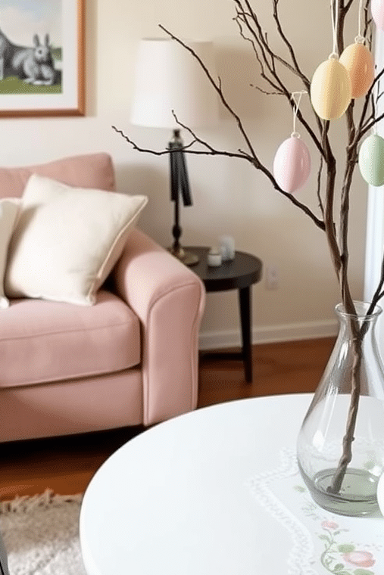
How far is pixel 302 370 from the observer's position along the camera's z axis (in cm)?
411

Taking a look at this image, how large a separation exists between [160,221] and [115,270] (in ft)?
2.10

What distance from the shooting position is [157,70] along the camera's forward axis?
11.9 ft

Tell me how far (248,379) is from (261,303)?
499mm

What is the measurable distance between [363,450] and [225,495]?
208 mm

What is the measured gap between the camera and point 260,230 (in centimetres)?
428

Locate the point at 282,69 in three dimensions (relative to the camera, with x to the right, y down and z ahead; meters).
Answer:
(0.38, -0.91, 4.12)

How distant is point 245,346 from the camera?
3990 mm

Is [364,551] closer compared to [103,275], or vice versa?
[364,551]

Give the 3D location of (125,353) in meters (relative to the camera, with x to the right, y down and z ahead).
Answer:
(-0.21, 0.21, 3.23)

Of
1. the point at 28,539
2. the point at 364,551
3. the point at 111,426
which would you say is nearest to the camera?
the point at 364,551

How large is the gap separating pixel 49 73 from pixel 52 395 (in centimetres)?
134

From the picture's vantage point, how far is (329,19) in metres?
4.31

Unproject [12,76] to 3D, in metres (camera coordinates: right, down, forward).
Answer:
(-0.69, -0.81, 3.80)

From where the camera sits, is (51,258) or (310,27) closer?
(51,258)

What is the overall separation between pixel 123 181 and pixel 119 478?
2.64 m

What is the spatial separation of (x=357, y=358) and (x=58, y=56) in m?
2.74

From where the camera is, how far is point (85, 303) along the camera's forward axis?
3286 millimetres

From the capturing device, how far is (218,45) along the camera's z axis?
401 centimetres

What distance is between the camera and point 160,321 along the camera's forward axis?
322cm

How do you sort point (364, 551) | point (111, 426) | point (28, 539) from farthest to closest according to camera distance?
point (111, 426), point (28, 539), point (364, 551)

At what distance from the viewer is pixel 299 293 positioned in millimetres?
4426

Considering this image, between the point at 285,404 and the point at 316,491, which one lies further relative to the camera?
the point at 285,404
